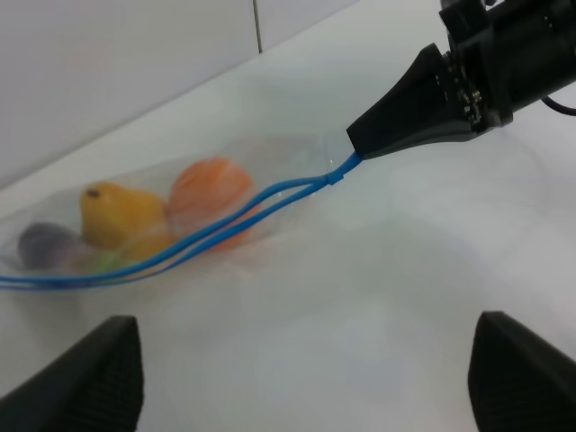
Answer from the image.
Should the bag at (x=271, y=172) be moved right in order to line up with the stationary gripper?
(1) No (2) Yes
(2)
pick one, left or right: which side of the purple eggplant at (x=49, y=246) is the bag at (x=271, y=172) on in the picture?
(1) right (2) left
(1)
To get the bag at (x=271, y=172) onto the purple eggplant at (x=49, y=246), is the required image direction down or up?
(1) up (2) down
(2)
